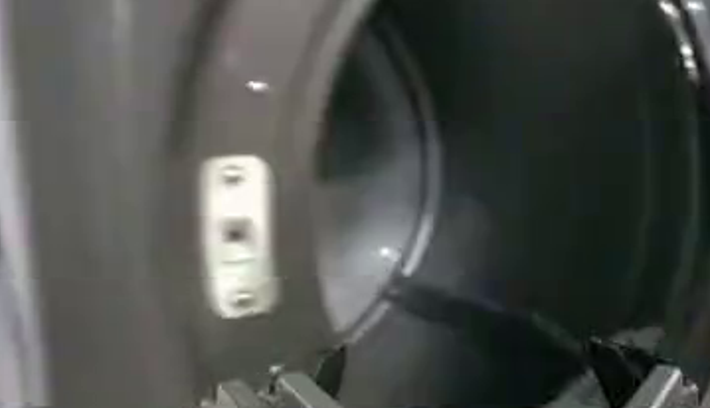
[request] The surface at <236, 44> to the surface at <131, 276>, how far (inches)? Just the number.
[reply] 5.1
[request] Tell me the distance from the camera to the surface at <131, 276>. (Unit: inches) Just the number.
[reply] 13.6
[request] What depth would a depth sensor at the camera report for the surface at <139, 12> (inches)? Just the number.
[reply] 13.3
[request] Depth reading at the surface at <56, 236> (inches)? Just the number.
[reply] 13.4
